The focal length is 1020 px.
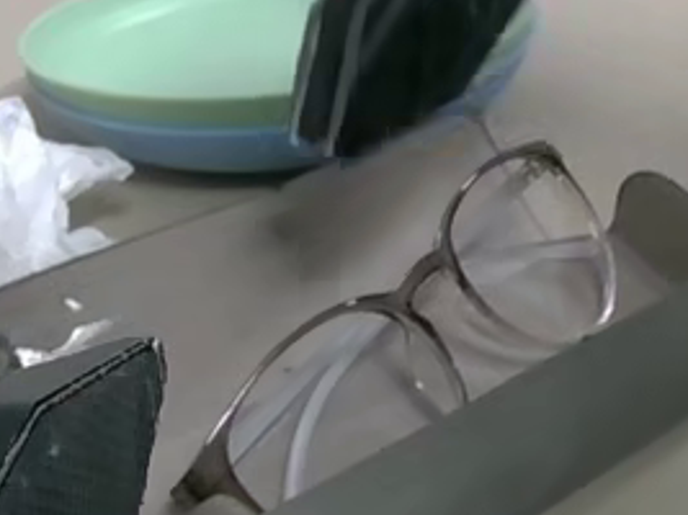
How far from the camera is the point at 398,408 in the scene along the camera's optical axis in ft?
0.776

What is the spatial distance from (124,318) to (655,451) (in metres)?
0.140

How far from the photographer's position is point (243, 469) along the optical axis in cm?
22.6

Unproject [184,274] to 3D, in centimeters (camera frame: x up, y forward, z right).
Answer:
(-0.5, 28.1, -4.3)

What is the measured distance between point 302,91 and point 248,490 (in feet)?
0.285

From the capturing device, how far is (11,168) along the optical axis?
0.313 meters

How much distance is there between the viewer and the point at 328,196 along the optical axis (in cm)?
30.4

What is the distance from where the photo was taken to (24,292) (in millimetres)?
278

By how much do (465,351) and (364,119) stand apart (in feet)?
0.222

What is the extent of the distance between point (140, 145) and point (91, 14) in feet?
0.487

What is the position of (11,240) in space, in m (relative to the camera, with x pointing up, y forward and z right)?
(0.005, 0.307, -0.097)

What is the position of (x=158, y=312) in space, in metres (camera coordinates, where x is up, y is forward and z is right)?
(-0.015, 0.272, -0.048)

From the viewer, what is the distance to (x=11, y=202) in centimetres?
31.0

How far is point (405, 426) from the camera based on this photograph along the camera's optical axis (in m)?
0.232

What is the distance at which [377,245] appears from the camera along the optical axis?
0.949 ft

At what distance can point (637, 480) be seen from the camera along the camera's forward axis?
0.685 feet

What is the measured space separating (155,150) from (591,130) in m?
0.151

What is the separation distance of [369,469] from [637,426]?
0.061 meters
